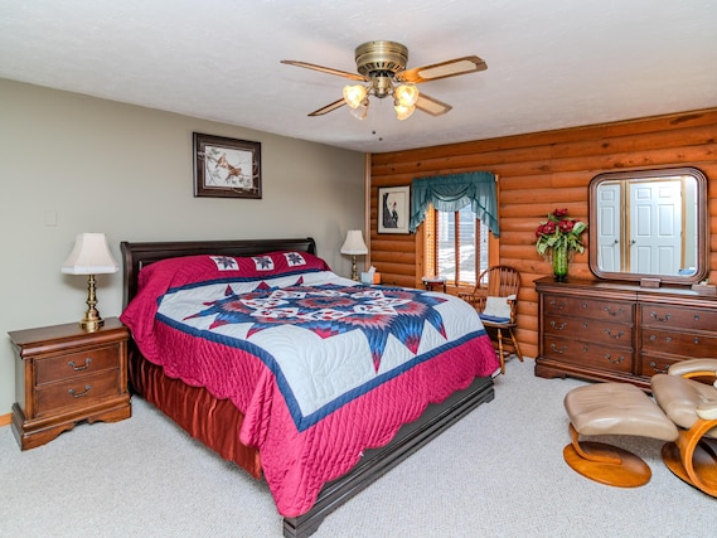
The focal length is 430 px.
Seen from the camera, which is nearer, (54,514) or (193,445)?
(54,514)

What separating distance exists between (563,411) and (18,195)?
14.3ft

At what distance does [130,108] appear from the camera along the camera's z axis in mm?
3688

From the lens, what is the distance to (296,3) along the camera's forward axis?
2.01 meters

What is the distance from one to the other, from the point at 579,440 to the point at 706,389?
815 millimetres

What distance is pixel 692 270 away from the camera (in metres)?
3.72

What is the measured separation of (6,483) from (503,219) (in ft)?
15.3

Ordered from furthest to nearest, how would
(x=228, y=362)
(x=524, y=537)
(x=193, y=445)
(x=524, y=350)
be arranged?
(x=524, y=350) → (x=193, y=445) → (x=228, y=362) → (x=524, y=537)

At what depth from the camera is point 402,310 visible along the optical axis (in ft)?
9.95

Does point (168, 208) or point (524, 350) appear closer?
point (168, 208)

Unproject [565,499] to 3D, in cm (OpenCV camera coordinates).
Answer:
(109, 122, 226)

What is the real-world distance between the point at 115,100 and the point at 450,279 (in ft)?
12.9

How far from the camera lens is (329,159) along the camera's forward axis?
18.0ft

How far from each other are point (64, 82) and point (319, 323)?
255 cm

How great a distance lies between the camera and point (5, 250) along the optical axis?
3.13 metres

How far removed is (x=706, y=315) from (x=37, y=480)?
462 cm

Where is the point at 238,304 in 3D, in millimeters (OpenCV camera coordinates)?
(-899, 265, 3268)

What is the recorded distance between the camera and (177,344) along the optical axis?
2.88 meters

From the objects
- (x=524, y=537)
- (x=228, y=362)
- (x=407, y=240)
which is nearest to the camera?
(x=524, y=537)

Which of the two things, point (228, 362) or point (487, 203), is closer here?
point (228, 362)

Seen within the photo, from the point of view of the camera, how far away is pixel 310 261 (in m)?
4.65

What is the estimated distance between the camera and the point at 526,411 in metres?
3.32

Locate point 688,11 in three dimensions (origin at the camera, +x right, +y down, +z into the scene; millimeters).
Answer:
(1582, -1231, 2038)
